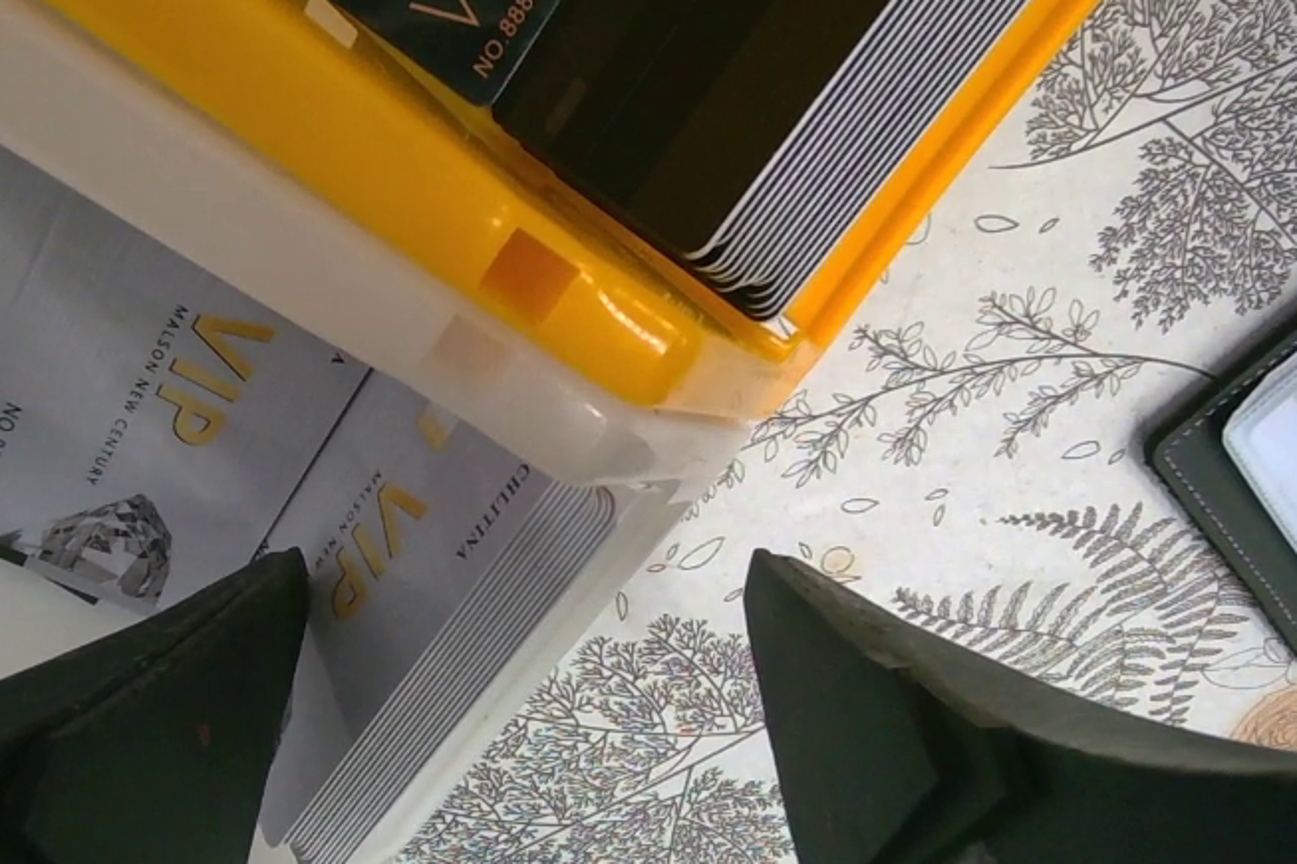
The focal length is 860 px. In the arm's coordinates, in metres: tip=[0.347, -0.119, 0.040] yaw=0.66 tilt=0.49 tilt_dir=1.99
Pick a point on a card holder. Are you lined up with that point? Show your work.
Card holder: at (1192, 463)
Spot straight below the gripper: (531, 575)
Error right in the picture ~ 0.148 m
Error up in the picture ~ 0.005 m
Picture right, in the arm's axes = (cos(yaw), sin(yaw)) = (cos(0.66), sin(0.66)) = (0.790, 0.613)
Picture up, in the arm's axes = (-sin(yaw), cos(yaw)) = (-0.613, 0.790)
Move = error right * picture right + error up * picture up = 0.148 * (0.790, 0.613) + 0.005 * (-0.613, 0.790) = (0.114, 0.095) m
New position = tip + move = (0.347, -0.119) + (0.114, 0.095) = (0.461, -0.024) m
Distance to move = sqrt(0.114**2 + 0.095**2) = 0.148 m
Lined up (within 0.02 m)? 0.148 >= 0.02, so no
